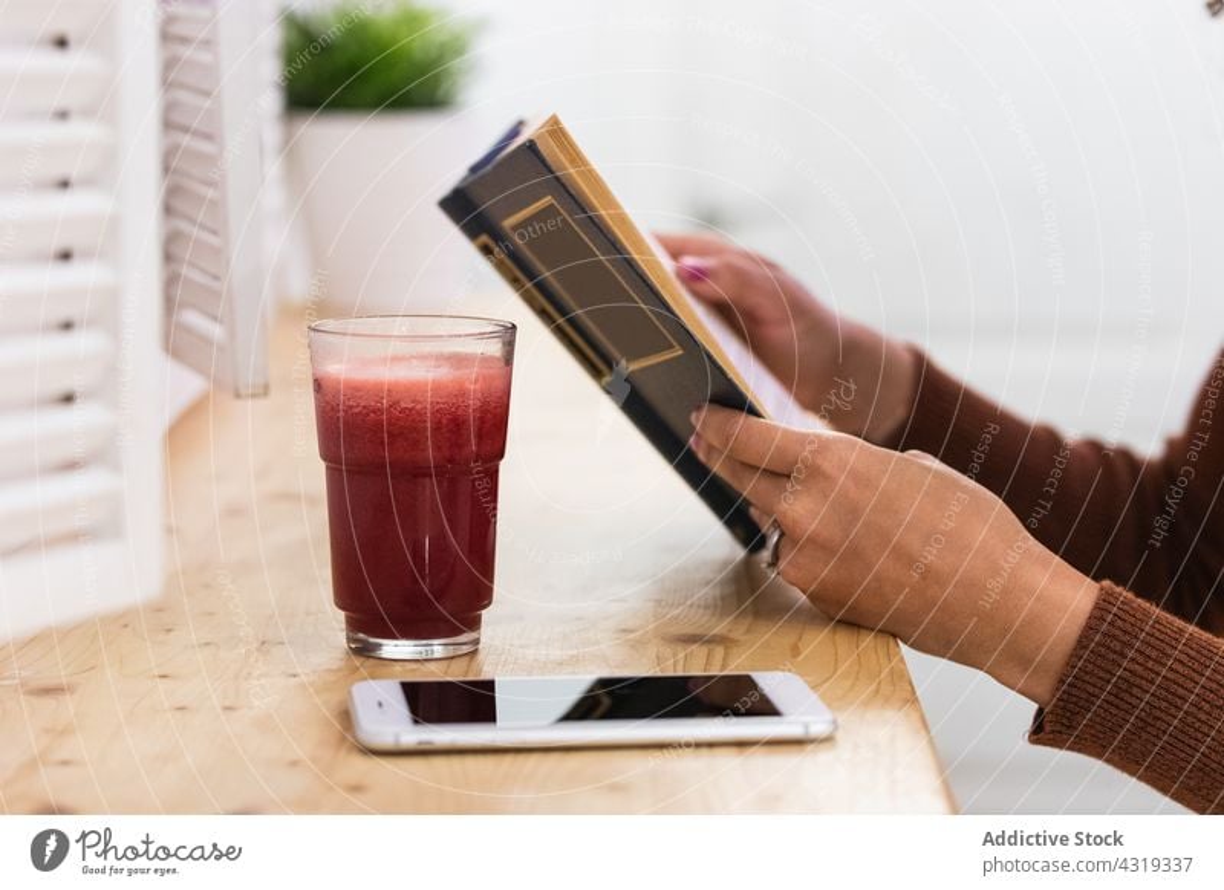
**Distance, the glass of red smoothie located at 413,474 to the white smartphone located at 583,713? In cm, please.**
9.5 centimeters.

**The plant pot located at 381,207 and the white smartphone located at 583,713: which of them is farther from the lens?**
The plant pot.

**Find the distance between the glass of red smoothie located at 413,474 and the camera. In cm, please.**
70.2 centimeters.

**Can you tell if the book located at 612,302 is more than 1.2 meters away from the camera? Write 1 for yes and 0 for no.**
0

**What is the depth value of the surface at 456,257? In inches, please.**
57.8 inches.

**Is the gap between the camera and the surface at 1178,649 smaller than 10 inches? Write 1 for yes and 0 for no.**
0

